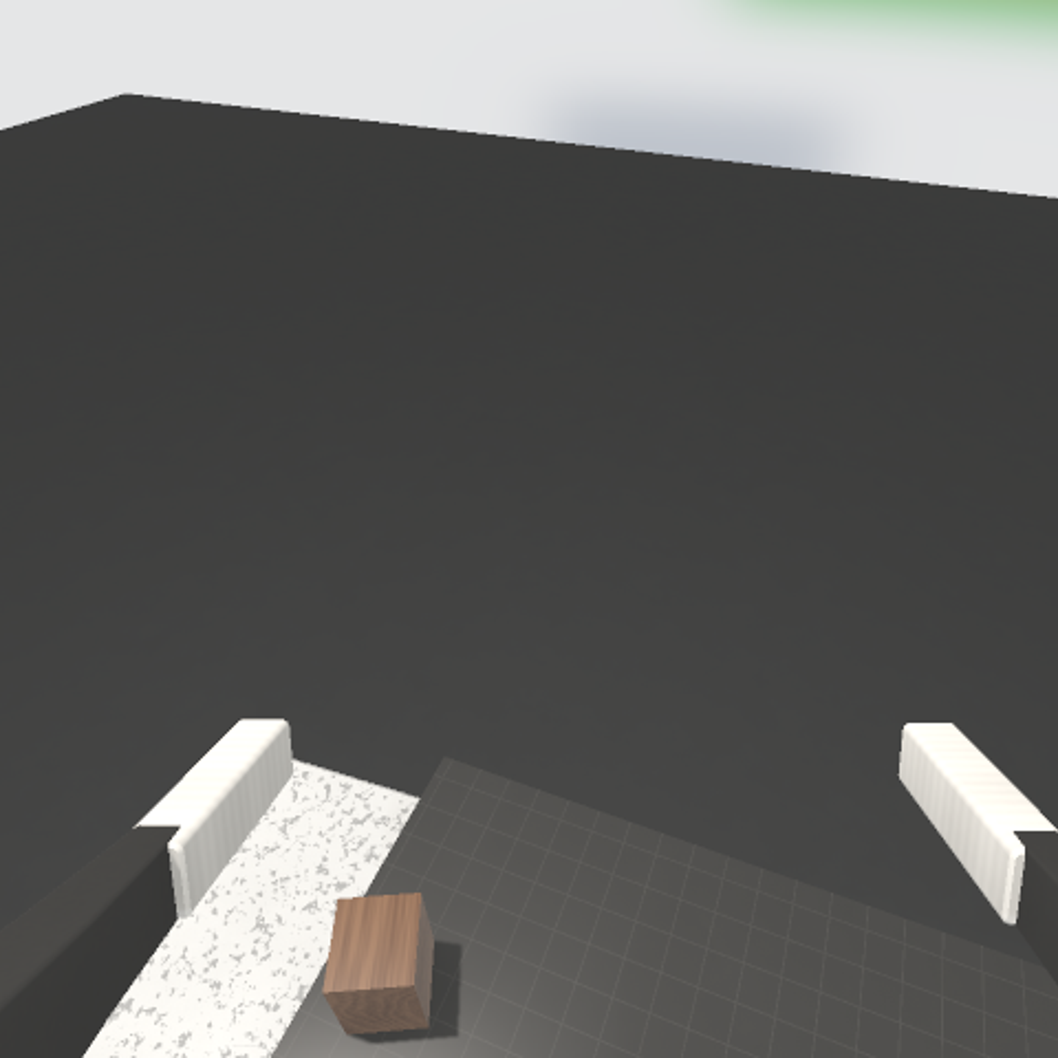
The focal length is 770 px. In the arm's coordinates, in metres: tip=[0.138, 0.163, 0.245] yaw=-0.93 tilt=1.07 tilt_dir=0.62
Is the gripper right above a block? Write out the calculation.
Block: pixel (380, 964)
Going straight down, the gripper lands: below the image
Gap right in the image ≈ -0.074 m
Gap up in the image ≈ 0.031 m
Image right, in the arm's axes = (cos(yaw), sin(yaw)) = (cos(-0.93), sin(-0.93)) = (0.598, -0.802)
Image up, in the arm's axes = (-sin(yaw), cos(yaw)) = (0.802, 0.598)
Move = gap right × image right + gap up × image up = -0.074 × (0.598, -0.802) + 0.031 × (0.802, 0.598) = (-0.019, 0.078) m
Goal = tip + move = (0.138, 0.163) + (-0.019, 0.078) = (0.119, 0.241) m
Distance to move = √((-0.019)² + 0.078²) = 0.080 m
Lined up (within 0.02 m)? 0.080 ≥ 0.02, so no
